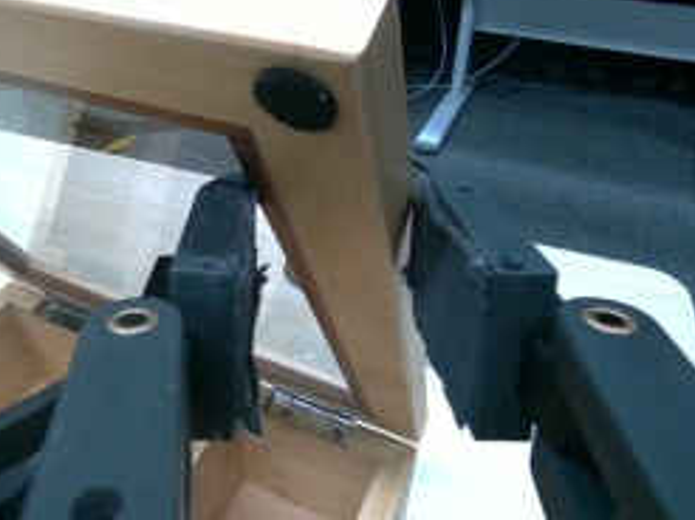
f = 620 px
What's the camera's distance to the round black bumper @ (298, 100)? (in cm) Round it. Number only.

7

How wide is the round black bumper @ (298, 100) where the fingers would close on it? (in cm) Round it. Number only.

1

